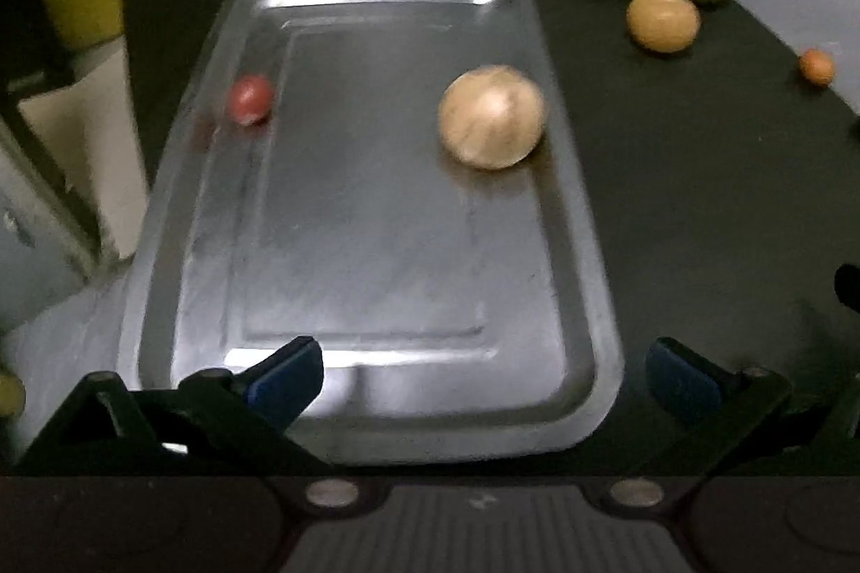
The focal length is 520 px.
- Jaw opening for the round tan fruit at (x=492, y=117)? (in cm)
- Roughly 5.2 cm
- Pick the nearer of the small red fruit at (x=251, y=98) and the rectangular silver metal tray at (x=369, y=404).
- The rectangular silver metal tray
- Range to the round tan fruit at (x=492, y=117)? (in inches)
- Roughly 9.2 in
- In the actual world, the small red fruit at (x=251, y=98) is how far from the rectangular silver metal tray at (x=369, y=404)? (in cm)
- Roughly 16.4 cm
